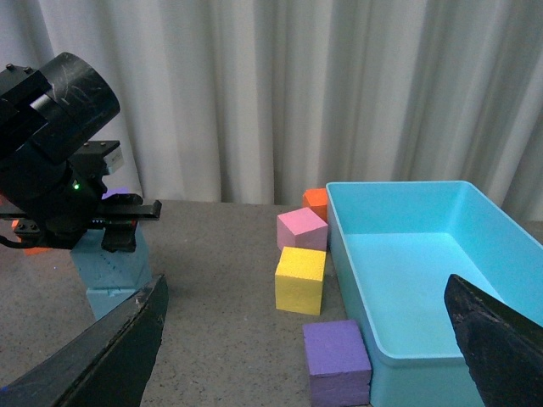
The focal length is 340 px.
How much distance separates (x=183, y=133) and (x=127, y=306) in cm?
58.4

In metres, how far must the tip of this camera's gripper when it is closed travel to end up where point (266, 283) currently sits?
0.40

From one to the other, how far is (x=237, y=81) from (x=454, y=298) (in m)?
0.55

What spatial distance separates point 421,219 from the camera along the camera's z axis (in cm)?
58.3

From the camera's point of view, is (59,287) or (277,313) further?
(59,287)

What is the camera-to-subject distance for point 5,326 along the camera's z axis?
42.9cm

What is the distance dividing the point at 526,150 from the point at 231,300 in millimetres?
593

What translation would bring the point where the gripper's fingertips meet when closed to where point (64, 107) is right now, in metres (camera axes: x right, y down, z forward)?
(-0.164, -0.098, 0.150)

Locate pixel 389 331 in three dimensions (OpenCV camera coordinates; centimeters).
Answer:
(14.5, 15.4, 41.6)

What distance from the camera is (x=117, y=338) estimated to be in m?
0.07

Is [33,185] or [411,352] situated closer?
[33,185]

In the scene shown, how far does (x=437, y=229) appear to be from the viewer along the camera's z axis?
1.950 feet

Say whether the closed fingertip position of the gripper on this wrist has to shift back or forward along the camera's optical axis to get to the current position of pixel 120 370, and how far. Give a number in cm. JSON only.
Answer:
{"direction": "back", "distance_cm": 2.6}

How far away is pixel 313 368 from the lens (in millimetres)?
313

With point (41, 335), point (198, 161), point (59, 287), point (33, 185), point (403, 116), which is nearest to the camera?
point (33, 185)

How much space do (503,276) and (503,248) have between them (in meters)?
0.04

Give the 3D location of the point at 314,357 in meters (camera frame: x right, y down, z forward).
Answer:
(0.041, 0.144, 0.324)

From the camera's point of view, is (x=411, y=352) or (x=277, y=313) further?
(x=277, y=313)

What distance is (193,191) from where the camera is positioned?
0.70 meters

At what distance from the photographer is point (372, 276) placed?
0.50 meters

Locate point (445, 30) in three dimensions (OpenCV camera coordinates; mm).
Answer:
(288, -296, 558)

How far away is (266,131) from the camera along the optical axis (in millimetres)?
623

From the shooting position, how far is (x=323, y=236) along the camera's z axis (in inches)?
20.48

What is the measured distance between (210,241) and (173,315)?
16.6 centimetres

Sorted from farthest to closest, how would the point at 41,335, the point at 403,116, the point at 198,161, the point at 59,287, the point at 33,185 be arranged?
the point at 198,161 → the point at 403,116 → the point at 59,287 → the point at 41,335 → the point at 33,185

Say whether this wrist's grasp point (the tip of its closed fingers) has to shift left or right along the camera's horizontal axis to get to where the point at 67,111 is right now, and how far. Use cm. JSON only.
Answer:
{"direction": "left", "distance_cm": 16.2}

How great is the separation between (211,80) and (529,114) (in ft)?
1.79
